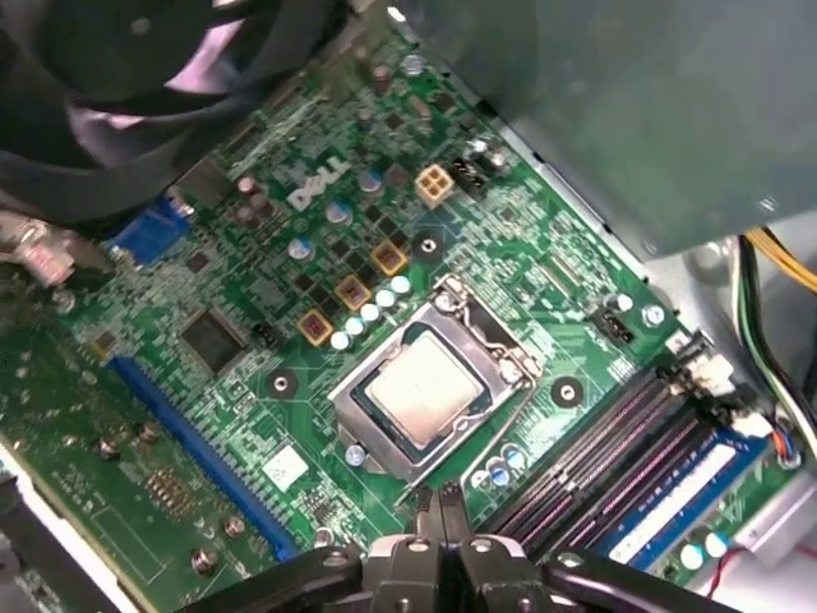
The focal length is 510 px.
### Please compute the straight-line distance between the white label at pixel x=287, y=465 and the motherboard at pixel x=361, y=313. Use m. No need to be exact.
0.06

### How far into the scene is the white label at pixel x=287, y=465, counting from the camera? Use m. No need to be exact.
0.19

